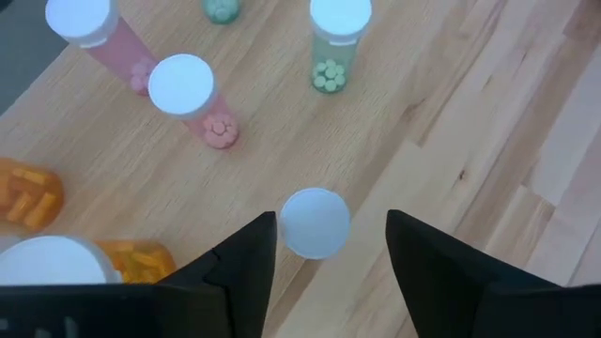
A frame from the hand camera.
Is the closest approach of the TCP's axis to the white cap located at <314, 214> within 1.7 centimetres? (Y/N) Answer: Y.
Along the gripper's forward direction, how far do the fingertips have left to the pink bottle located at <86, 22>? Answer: 3.9 centimetres.
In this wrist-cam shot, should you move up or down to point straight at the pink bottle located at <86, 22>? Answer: Up.
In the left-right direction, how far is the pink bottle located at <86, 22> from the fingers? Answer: Left: 9.9 centimetres.
